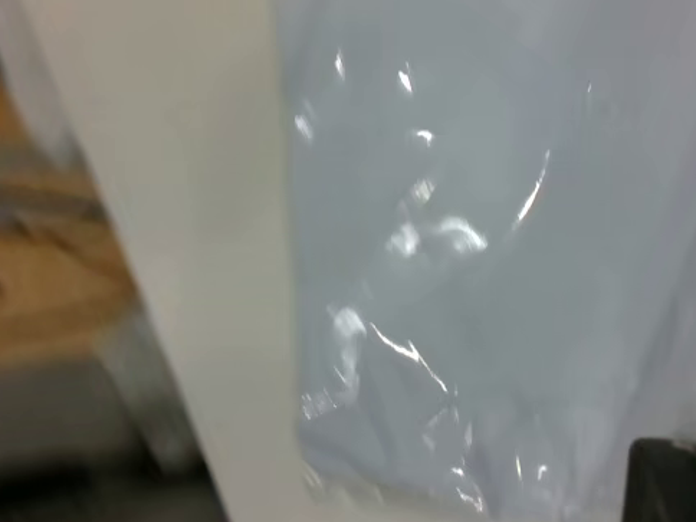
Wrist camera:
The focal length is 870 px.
**For this photo, is the crinkly bag at (512, 196) or the spot at pixel (255, 445) closer to the camera? Reply in plain English.**
The crinkly bag at (512, 196), it seems.

**How much is the distance from the crinkly bag at (512, 196) to the spot at pixel (670, 491), in inches? Reply in plain English.**
That's roughly 3.8 inches.

**Tell me the distance from the viewpoint to the spot at pixel (550, 328). (in inches) Reply in plain English.**
Depth: 7.4 inches.

**Tell me: the spot at pixel (670, 491) or the spot at pixel (135, 245), which is nearer the camera? Reply in plain English.**
It's the spot at pixel (670, 491).

**From where this photo was taken, how far away is the spot at pixel (7, 87), in inches? Reply in plain English.**
It's about 40.6 inches away.

**how far is the spot at pixel (285, 445) from the spot at pixel (255, 445) in real life
(in inches) Reply in plain English.**
Close to 0.6 inches.

**What's the spatial distance between the spot at pixel (7, 87) and the spot at pixel (550, 328), in inches? Reply in plain English.**
About 38.4 inches apart.

**closer to camera: the spot at pixel (285, 445) or the spot at pixel (613, 154)? Reply in plain English.**
Pretty sure it's the spot at pixel (613, 154).

